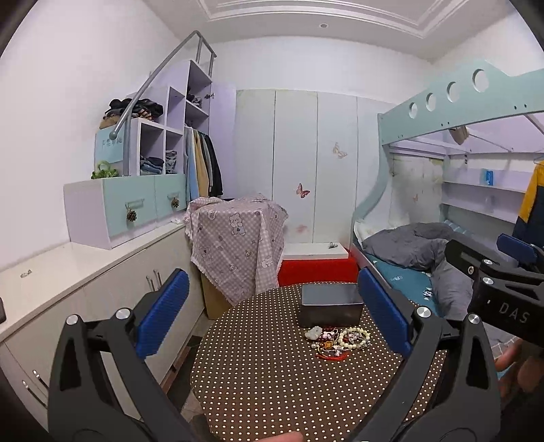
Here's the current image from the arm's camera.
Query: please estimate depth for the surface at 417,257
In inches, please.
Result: That's 44.7 in.
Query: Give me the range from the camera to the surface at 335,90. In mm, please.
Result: It's 1699 mm away.
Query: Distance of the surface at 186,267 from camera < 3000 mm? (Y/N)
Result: Y
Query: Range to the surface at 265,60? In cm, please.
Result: Maybe 167.3 cm.
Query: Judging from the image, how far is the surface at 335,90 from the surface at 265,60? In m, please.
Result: My estimate is 0.748 m.
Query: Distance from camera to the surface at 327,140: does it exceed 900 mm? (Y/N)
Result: Y
